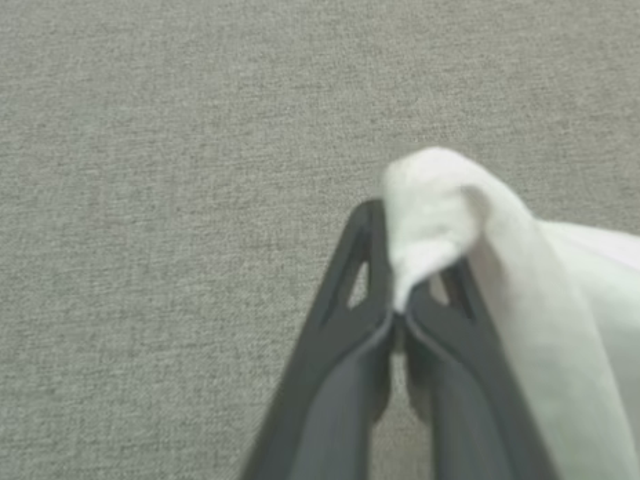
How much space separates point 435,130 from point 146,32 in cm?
12.6

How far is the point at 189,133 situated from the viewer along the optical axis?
0.23 meters

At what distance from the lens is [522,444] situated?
2.61 inches

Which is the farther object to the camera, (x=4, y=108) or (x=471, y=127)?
(x=4, y=108)

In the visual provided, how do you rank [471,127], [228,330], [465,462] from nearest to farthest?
1. [465,462]
2. [228,330]
3. [471,127]

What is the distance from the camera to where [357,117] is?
0.737 feet

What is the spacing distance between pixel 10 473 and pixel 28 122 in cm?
12.3

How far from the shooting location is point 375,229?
94 mm

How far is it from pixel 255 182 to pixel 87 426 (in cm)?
8.3

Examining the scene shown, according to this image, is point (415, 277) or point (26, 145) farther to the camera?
point (26, 145)

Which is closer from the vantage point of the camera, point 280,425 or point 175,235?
point 280,425

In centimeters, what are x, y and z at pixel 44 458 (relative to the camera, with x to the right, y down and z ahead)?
(-6.5, 5.2, 17.0)

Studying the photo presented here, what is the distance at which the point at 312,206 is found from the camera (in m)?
0.20

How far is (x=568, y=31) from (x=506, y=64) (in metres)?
0.03

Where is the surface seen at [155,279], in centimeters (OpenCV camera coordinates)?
(-4.6, 1.1, 19.5)

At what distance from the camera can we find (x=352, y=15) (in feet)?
0.85

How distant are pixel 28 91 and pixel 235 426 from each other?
15.5 cm

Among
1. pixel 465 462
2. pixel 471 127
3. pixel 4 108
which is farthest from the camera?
pixel 4 108

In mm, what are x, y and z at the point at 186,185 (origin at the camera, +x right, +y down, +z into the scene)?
(-41, -17, 214)

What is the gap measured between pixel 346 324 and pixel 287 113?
158 mm

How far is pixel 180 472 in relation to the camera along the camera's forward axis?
165mm

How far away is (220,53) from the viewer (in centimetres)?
25.2

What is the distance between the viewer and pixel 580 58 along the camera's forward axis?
232 mm
